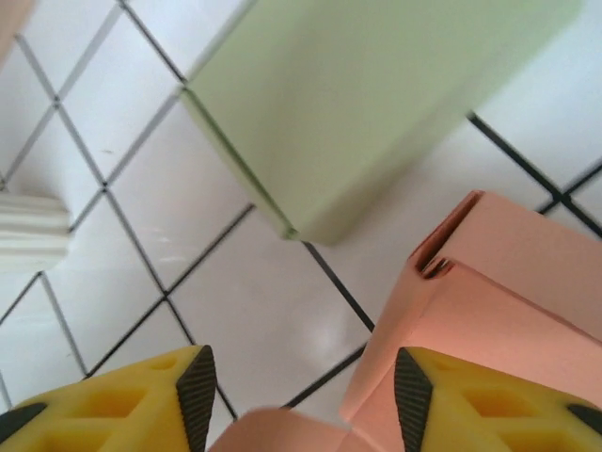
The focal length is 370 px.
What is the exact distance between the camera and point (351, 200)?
162 millimetres

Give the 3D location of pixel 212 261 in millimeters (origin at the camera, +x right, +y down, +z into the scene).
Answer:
(-53, 20, 228)

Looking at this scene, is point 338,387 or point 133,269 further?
point 133,269

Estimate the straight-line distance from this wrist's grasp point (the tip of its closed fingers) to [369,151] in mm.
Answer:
87

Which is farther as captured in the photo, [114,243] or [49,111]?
[49,111]

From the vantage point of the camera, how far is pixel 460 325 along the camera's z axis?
0.163 m

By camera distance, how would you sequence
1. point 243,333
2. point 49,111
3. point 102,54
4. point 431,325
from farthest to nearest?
point 49,111 → point 102,54 → point 243,333 → point 431,325

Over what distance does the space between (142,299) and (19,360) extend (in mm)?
155

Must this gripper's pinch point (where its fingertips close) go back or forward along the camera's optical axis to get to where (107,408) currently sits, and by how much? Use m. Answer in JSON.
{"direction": "back", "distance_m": 0.023}

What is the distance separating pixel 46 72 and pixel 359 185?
0.314m

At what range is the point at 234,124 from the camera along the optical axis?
176 millimetres

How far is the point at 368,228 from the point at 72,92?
0.269 metres

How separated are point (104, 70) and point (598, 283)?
33.2cm

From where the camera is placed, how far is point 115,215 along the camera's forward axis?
0.268m

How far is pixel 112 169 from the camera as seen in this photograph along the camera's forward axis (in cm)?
27.3

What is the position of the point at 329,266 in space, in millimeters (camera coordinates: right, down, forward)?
(16, 20, 194)

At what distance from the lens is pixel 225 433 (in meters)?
0.204

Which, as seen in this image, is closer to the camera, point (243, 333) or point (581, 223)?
point (581, 223)

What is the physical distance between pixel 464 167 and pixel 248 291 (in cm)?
13.1

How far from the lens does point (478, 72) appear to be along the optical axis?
136mm

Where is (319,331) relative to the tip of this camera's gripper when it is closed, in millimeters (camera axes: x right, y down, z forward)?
(9, 20, 101)

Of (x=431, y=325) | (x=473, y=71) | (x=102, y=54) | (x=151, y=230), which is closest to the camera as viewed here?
(x=473, y=71)

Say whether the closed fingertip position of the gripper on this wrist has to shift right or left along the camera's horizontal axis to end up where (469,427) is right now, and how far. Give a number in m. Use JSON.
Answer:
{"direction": "right", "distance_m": 0.025}

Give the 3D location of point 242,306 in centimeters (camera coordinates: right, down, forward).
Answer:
(-3.3, 4.6, 21.6)

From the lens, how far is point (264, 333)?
0.209 m

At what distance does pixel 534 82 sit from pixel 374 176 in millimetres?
80

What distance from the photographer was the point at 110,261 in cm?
26.8
